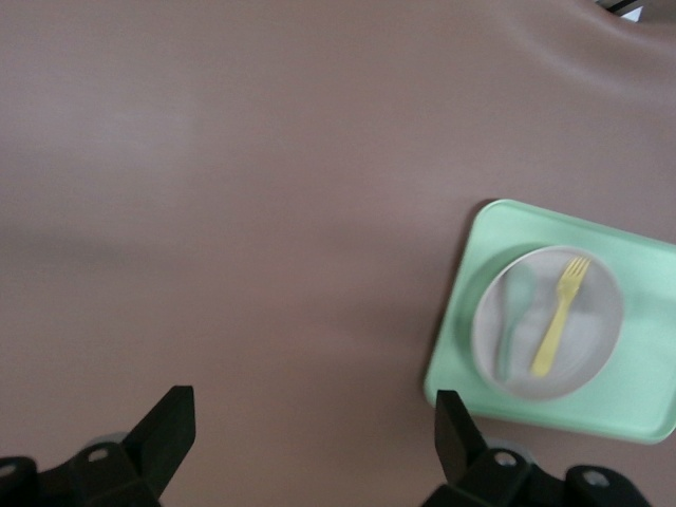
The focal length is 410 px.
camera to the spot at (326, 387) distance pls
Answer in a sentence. The z-distance from the camera to the spot at (326, 387) is 49.2 centimetres.
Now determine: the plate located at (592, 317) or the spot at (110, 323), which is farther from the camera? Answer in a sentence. Measured from the camera, the farther of the plate located at (592, 317) and the spot at (110, 323) is the plate located at (592, 317).
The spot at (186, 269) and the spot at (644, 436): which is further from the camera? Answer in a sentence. Of the pair the spot at (186, 269) and the spot at (644, 436), the one farther out is the spot at (644, 436).
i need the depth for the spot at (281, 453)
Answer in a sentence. The depth of the spot at (281, 453) is 49.9 centimetres.
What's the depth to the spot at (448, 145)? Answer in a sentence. From the lens, the spot at (448, 145) is about 46.2 centimetres away.
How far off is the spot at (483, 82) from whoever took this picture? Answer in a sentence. From where the picture was taken, the spot at (483, 82) is about 45.5 centimetres away.
